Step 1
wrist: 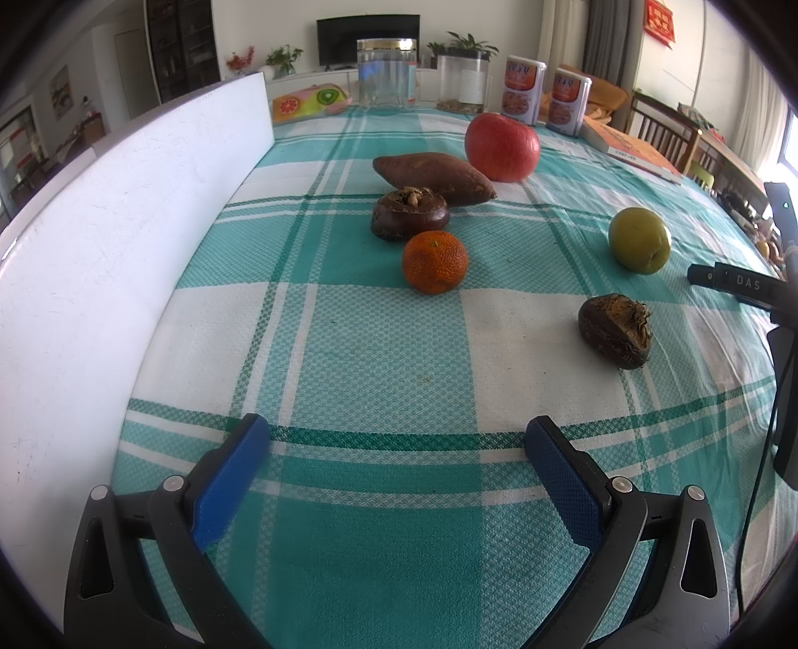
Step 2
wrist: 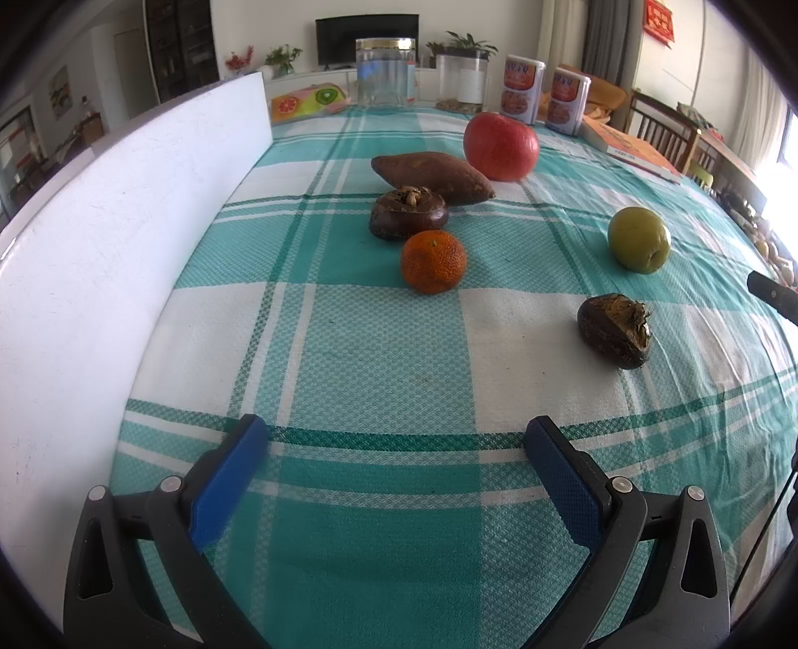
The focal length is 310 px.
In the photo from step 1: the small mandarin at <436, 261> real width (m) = 0.032
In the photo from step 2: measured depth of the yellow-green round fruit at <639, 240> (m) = 0.148
